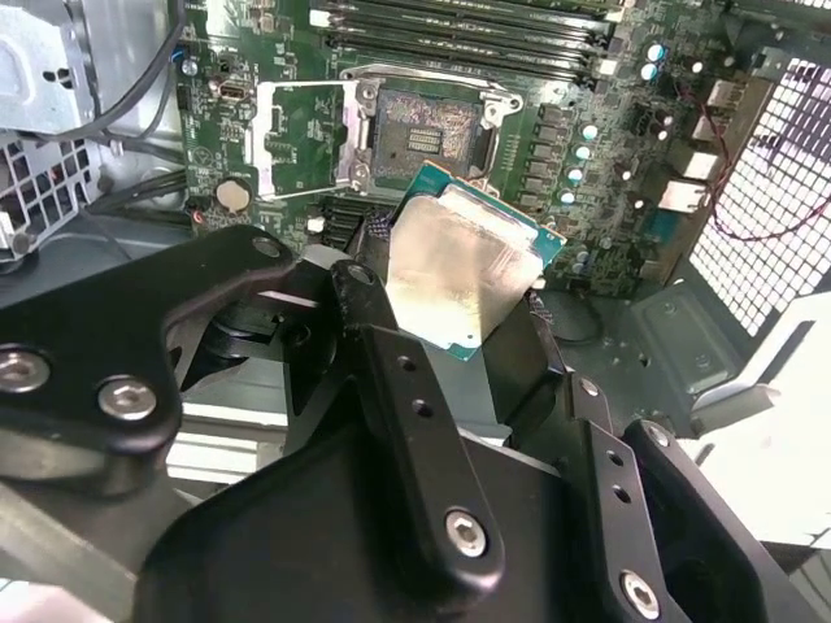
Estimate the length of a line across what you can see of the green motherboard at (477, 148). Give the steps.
Physical span ≈ 30.1 cm
Edges: (185, 148), (710, 148)
Span in the image = 710 - 185 = 525 px
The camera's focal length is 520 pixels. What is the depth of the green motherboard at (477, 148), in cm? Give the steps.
Depth = focal length · physical span / span in the image = 520 · 30.1 / 525 = 29.8 cm
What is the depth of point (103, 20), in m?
0.281
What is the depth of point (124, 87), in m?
0.301
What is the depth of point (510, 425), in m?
0.128
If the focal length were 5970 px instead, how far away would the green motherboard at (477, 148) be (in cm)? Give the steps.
Depth = focal length · physical span / span in the image = 5970 · 30.1 / 525 = 342.3 cm
